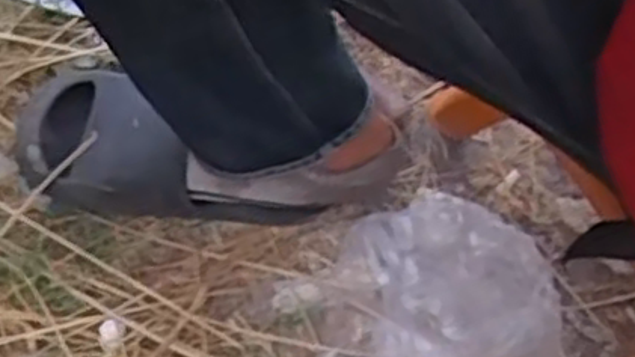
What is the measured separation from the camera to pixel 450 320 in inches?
30.56

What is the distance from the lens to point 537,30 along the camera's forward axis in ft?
1.644

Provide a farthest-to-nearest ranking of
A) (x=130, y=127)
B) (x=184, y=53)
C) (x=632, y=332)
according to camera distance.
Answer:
(x=632, y=332)
(x=130, y=127)
(x=184, y=53)

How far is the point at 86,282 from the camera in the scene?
0.773 m

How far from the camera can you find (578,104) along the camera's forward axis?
0.519m

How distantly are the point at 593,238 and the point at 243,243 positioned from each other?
0.325 meters

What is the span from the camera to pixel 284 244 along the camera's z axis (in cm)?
83.7

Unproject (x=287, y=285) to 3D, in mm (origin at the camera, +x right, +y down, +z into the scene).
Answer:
(-26, 92, 827)

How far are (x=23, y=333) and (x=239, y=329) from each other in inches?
7.00

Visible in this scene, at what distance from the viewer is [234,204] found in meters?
0.811

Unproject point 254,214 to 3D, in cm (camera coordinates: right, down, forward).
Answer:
(-5.5, 3.1, 83.0)

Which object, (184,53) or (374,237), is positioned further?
(374,237)

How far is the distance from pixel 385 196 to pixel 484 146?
10.1 cm

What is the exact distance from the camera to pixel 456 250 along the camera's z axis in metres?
0.841

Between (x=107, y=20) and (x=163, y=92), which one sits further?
(x=163, y=92)

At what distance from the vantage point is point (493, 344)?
2.641ft

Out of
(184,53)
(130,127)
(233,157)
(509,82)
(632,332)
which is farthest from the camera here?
(632,332)

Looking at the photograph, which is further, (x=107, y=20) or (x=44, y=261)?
(x=44, y=261)

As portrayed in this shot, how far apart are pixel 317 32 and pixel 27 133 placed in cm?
27.5

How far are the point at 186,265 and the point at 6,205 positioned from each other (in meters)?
0.164

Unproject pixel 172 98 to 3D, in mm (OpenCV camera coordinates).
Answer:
(-97, -54, 635)

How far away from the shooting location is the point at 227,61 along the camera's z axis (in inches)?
23.62

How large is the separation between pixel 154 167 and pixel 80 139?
6.5cm
